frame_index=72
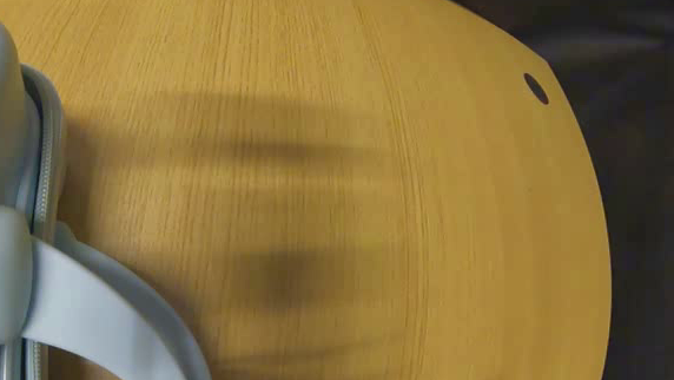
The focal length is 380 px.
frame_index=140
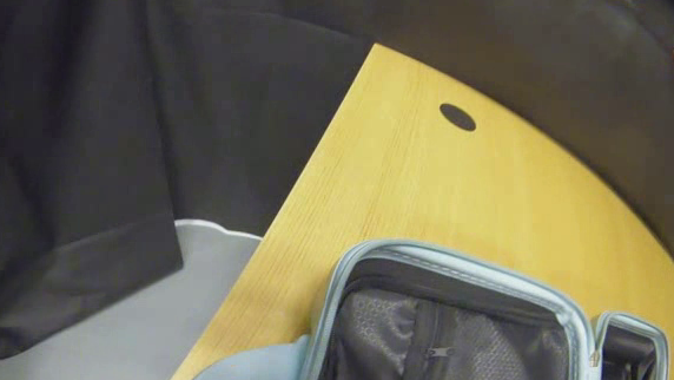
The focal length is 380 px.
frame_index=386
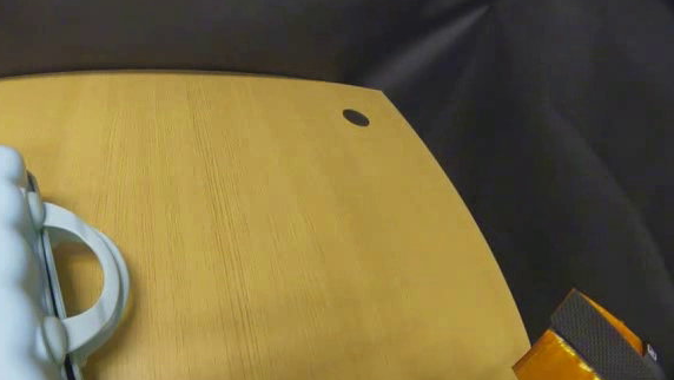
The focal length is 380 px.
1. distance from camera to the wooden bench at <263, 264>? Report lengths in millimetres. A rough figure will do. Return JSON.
{"result_mm": 392}
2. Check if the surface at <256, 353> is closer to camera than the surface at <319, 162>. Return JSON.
{"result": true}
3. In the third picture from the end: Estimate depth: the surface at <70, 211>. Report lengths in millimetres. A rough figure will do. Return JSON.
{"result_mm": 148}
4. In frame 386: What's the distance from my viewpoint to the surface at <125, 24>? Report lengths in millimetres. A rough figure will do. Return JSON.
{"result_mm": 512}
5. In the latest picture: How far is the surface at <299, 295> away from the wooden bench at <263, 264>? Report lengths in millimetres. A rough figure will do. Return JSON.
{"result_mm": 55}
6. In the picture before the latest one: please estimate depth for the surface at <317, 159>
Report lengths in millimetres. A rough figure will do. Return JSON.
{"result_mm": 326}
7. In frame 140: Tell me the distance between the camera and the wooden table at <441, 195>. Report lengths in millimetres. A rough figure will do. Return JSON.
{"result_mm": 354}
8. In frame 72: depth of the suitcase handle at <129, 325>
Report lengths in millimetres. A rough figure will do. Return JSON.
{"result_mm": 83}
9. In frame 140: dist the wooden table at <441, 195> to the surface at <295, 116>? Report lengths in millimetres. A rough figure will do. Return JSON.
{"result_mm": 451}
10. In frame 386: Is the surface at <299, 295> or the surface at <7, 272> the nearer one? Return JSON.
{"result": "surface at <7, 272>"}
